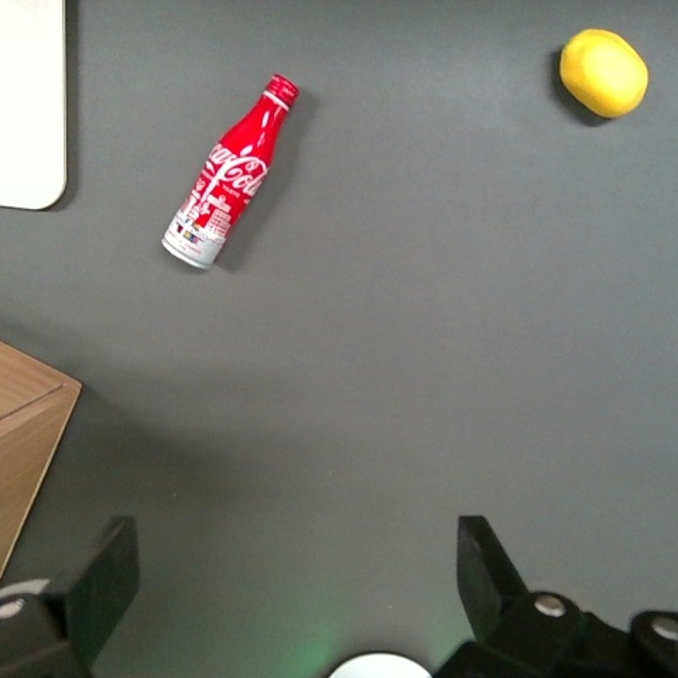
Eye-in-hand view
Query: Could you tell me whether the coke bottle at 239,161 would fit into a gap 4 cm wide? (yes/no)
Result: No
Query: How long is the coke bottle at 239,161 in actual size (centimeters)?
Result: 18.7 cm
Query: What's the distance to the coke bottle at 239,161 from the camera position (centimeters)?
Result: 48.2 cm
